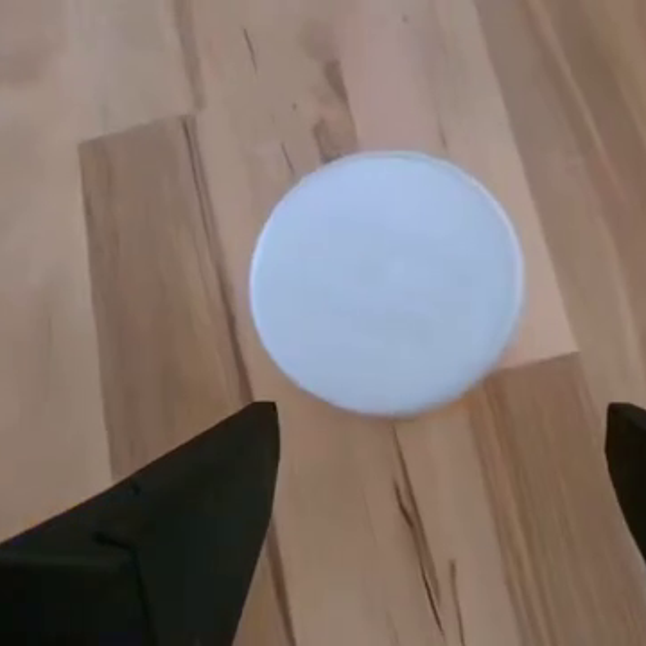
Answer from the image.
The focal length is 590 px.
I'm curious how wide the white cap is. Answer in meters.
0.043
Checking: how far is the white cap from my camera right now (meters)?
0.092
